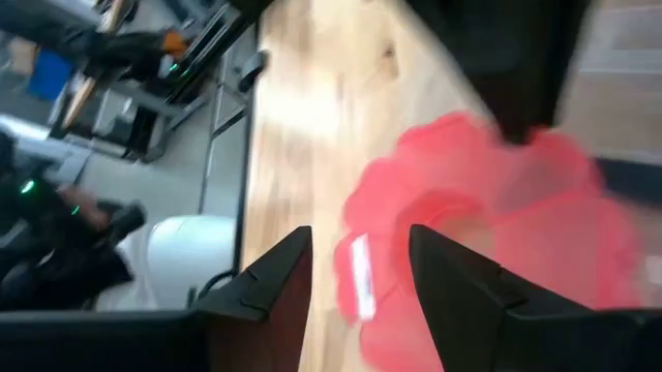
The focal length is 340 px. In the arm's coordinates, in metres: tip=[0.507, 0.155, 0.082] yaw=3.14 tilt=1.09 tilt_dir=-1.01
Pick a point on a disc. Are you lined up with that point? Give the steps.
Disc: at (486, 238)
Going straight down, the gripper lands at: (474, 280)
Error right in the picture ≈ 0.010 m
Error up in the picture ≈ 0.018 m
Picture right, in the arm's axes = (cos(yaw), sin(yaw)) = (cos(3.14), sin(3.14)) = (-1.000, 0.002)
Picture up, in the arm's axes = (-sin(yaw), cos(yaw)) = (-0.002, -1.000)
Move = error right · picture right + error up · picture up = 0.010 · (-1.000, 0.002) + 0.018 · (-0.002, -1.000) = (-0.010, -0.018) m
Target = tip + move = (0.507, 0.155) + (-0.010, -0.018) = (0.497, 0.137) m
Distance to move = √((-0.010)² + (-0.018)²) = 0.021 m
Lined up (within 0.02 m)? 0.021 ≥ 0.02, so no
